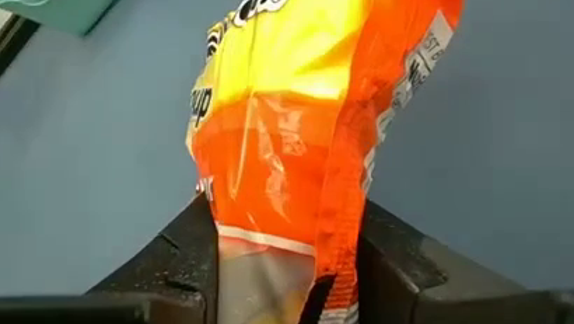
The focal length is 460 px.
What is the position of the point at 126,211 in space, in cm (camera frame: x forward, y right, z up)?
(27.0, -9.7, -3.0)

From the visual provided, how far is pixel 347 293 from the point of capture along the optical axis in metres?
0.074

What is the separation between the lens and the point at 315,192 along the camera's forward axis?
0.227 ft

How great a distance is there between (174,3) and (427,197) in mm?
247

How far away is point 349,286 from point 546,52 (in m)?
0.120

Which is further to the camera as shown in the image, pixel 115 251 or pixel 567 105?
pixel 115 251

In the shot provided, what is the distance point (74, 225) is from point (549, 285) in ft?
0.909

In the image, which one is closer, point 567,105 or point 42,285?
point 567,105

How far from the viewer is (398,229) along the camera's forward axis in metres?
0.082

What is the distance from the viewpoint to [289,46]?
73mm

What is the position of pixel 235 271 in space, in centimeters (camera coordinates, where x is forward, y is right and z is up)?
(7.3, -0.8, -1.7)

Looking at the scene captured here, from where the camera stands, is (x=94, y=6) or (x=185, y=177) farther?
(x=94, y=6)

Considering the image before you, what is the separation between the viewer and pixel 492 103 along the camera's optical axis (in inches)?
6.16

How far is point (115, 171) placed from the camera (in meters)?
0.295

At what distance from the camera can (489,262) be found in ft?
0.463

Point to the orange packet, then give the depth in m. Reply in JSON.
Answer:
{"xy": [280, 247], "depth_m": 0.072}

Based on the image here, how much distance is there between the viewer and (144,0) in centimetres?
36.2

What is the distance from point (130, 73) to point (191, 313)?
1.017 ft
